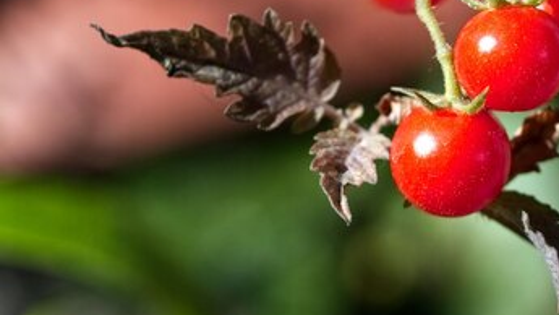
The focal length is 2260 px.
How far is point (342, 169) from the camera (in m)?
0.420
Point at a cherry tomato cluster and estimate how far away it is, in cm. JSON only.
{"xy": [490, 69], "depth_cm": 41.2}
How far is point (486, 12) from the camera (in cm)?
41.6
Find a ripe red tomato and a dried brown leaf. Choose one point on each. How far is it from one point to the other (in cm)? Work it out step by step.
Ripe red tomato: at (449, 159), depth ≈ 40.9 cm
Dried brown leaf: at (347, 161), depth ≈ 42.2 cm
Gap in the image plane ≈ 1.9 cm
Depth gap = 42.2 - 40.9 = 1.3 cm
Straight-line distance = √(gap in the image plane² + depth gap²) = √(1.9² + 1.3²) = 2.3 cm
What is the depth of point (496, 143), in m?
0.416
